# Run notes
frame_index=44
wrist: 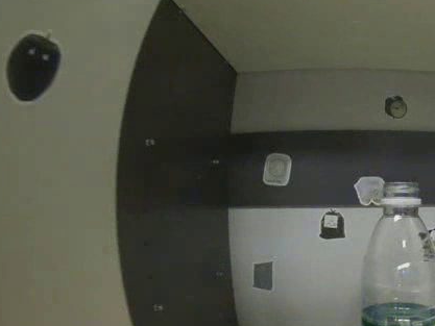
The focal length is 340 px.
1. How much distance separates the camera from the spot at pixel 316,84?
18.0 in
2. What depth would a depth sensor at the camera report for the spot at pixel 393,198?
8.4 in
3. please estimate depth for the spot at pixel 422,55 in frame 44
14.2 in
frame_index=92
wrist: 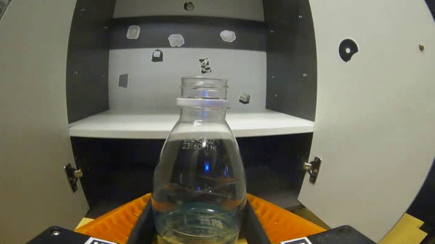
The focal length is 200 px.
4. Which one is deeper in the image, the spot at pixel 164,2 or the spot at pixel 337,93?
the spot at pixel 164,2
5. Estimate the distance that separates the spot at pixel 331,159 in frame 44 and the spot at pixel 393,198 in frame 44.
8.6 in
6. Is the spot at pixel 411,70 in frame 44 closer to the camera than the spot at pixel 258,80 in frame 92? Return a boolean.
true
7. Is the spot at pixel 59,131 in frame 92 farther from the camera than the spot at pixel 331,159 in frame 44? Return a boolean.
false
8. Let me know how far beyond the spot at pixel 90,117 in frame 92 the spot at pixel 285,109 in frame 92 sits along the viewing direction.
4.7 in
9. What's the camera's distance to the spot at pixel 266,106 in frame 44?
18.8 in
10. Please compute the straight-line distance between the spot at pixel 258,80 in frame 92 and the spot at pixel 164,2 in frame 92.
16.1 in
